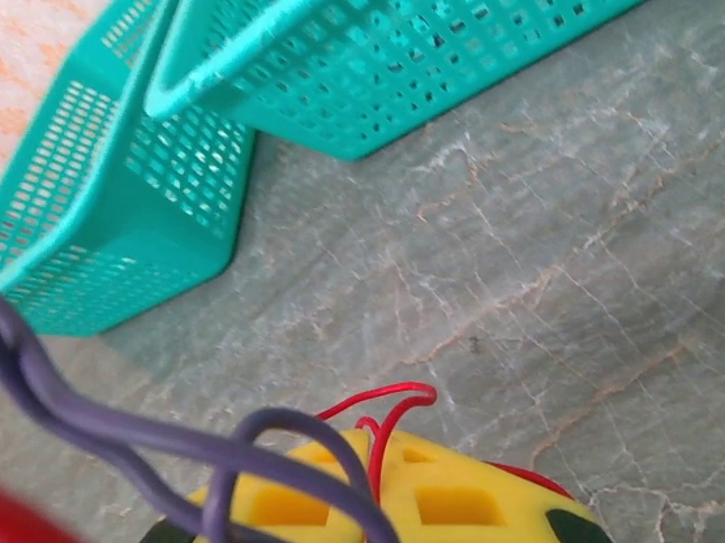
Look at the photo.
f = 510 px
[request] distance from camera to the spot at (656, 251)? Use a full sentence.
[reply] Relative to the camera, the spot at (656, 251) sits at a depth of 16.3 cm.
[request] distance from camera to the spot at (290, 335)? Use a full sentence.
[reply] Relative to the camera, the spot at (290, 335) sits at a depth of 26.8 cm.
[request] distance from camera to the spot at (254, 353)? Use a full sentence.
[reply] Relative to the camera, the spot at (254, 353) sits at a depth of 28.1 cm.
[request] distance from camera to the spot at (498, 376)? Use a full sentence.
[reply] Relative to the camera, the spot at (498, 376) sits at a depth of 18.1 cm.
[request] distance from camera to the spot at (141, 358)? Use a full sentence.
[reply] Relative to the camera, the spot at (141, 358) sits at a depth of 36.5 cm.
[request] distance from camera to the spot at (698, 24)? Use a full sentence.
[reply] Relative to the camera, the spot at (698, 24) sits at a depth of 18.6 cm.
[request] Please determine how far apart the spot at (498, 376) and the spot at (254, 353) are. Use a full sentence.
[reply] The real-world distance between the spot at (498, 376) and the spot at (254, 353) is approximately 14.7 cm.
[request] Give me the depth of the spot at (609, 141). Use a full sentence.
[reply] The spot at (609, 141) is at a depth of 19.1 cm.
